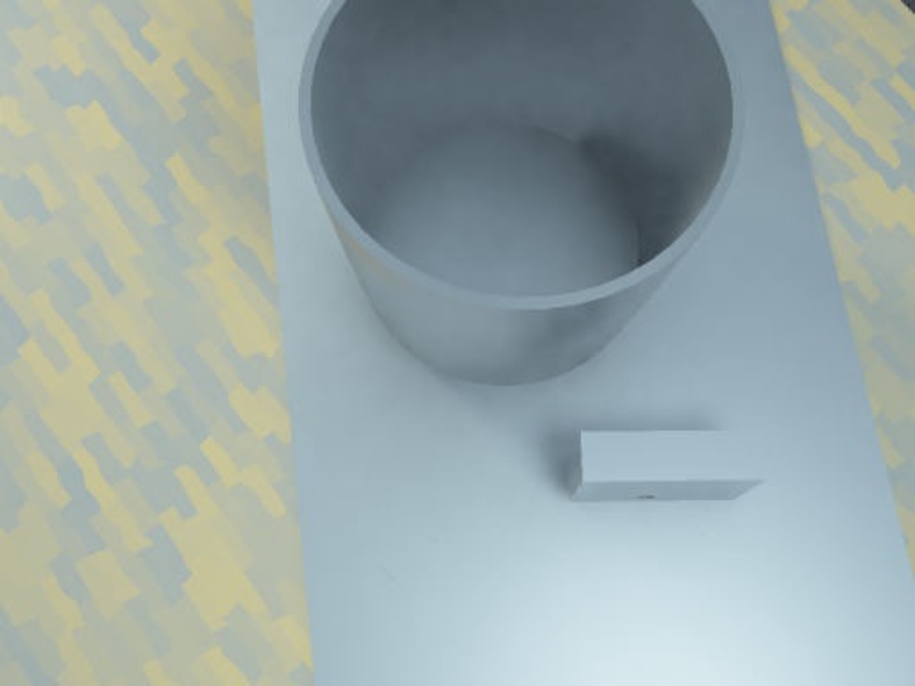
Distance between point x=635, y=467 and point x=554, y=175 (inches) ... 7.2 inches
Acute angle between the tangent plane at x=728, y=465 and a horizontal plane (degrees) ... 0 degrees
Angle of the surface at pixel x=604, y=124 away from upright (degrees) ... 5 degrees
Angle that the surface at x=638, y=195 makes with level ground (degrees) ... 85 degrees
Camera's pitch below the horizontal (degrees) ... 73 degrees
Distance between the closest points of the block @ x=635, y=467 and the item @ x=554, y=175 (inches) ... 1.4 inches
